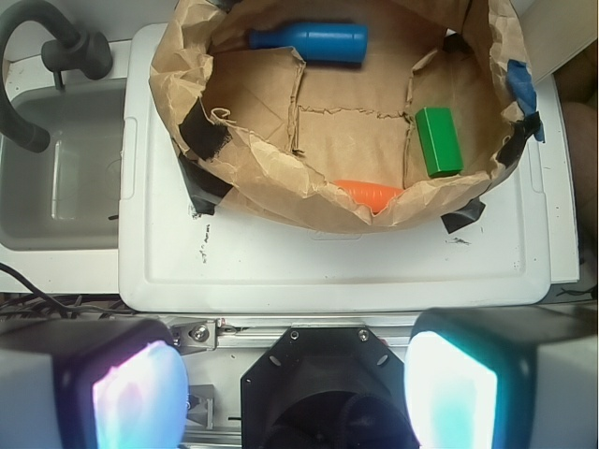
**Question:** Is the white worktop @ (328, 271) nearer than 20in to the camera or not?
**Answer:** Yes.

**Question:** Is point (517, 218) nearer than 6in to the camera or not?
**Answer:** No.

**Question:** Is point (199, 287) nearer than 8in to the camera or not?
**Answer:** No.

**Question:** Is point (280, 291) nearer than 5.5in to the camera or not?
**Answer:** No.

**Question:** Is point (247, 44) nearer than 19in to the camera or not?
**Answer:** Yes.

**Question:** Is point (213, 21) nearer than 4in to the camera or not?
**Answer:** No.

